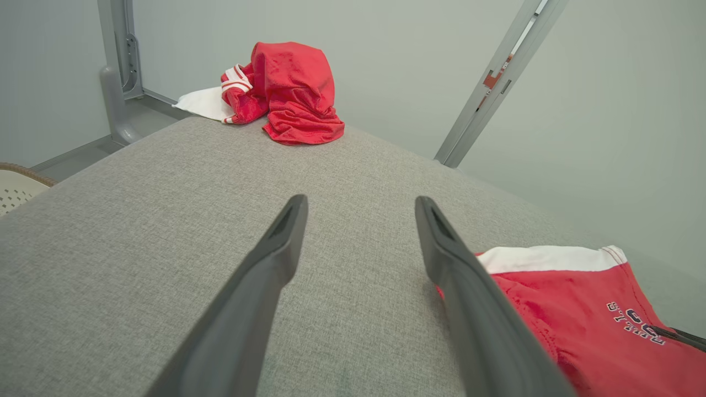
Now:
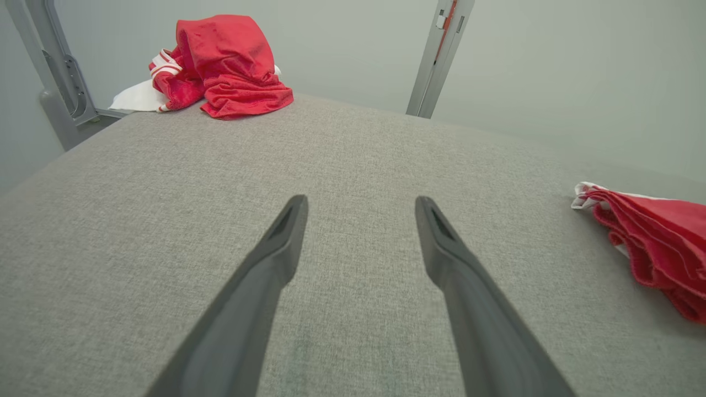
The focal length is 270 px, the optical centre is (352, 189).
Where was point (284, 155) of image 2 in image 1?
[336, 193]
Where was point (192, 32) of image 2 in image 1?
[270, 58]
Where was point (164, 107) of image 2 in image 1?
[230, 120]
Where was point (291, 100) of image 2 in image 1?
[342, 133]
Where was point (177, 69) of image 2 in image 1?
[248, 87]
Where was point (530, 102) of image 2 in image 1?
[558, 171]
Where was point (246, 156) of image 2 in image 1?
[302, 188]
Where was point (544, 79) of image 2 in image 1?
[576, 153]
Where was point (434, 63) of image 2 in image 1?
[474, 116]
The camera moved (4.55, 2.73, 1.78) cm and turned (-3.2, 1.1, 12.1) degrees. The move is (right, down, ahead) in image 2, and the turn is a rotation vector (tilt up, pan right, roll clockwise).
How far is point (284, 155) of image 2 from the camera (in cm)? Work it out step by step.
Match in image 1: (336, 193)
Lens distortion: small
Without the rotation = (336, 193) rotated by (3.2, -1.1, -12.1) degrees = (330, 182)
Disparity in x = 330 - 284 = 46 px
Pixels from centre = 330 - 352 = -22 px
Depth = (focal length * move right - pixels from centre * move ahead) / disparity = (270 * 4.55 - (-22) * 1.78) / 46 = (1228.5 - (-39.16)) / 46 = 1267.66 / 46 = 27.6 cm
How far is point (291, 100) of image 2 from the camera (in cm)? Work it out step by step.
Match in image 1: (342, 133)
Lens distortion: small
Without the rotation = (342, 133) rotated by (3.2, -1.1, -12.1) degrees = (323, 121)
Disparity in x = 323 - 291 = 32 px
Pixels from centre = 323 - 352 = -29 px
Depth = (focal length * move right - pixels from centre * move ahead) / disparity = (270 * 4.55 - (-29) * 1.78) / 32 = (1228.5 - (-51.62)) / 32 = 1280.12 / 32 = 40.0 cm
